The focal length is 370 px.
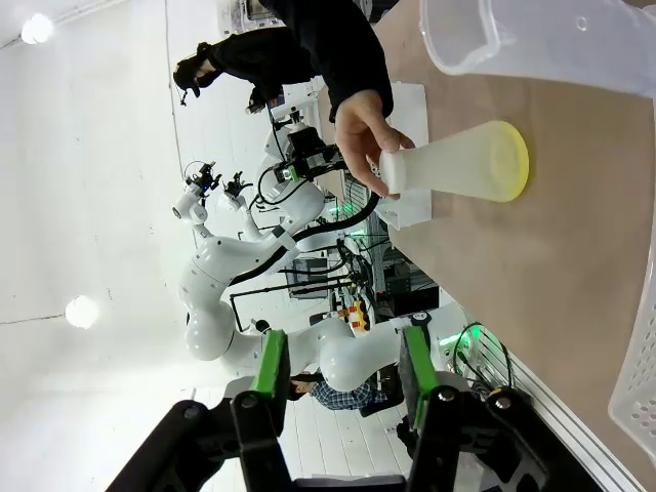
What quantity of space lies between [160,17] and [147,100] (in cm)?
102.9

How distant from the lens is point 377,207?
86.6cm

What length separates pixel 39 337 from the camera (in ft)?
14.693

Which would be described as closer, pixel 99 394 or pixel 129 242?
pixel 99 394

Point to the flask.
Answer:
[456,165]

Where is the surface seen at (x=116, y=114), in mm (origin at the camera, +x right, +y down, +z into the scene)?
(-2572, -1655, 3772)

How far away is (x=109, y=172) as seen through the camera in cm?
403.2

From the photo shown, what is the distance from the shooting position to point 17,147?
3.586 meters

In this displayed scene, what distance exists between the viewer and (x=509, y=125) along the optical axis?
1.313 ft

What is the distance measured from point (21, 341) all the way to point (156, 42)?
477.7 cm

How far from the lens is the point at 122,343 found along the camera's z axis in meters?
4.798

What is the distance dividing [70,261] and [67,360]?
1445 mm

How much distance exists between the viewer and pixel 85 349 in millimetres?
4617

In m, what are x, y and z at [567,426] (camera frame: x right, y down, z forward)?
(0.434, 0.320, 0.526)

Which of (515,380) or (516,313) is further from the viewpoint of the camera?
(515,380)

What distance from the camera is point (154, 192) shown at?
423.5 cm

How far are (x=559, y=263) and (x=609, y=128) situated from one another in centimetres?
16.7

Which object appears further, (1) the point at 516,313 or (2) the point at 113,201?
(2) the point at 113,201
